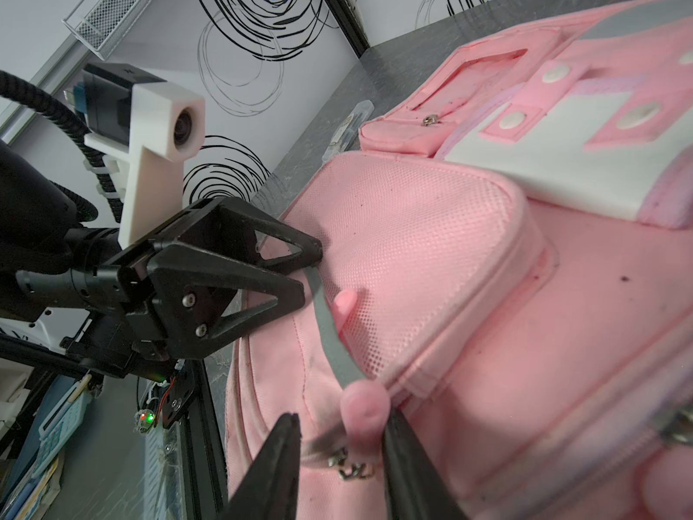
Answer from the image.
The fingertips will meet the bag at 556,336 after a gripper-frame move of 7.0 cm right, 2.5 cm up and 0.9 cm forward.
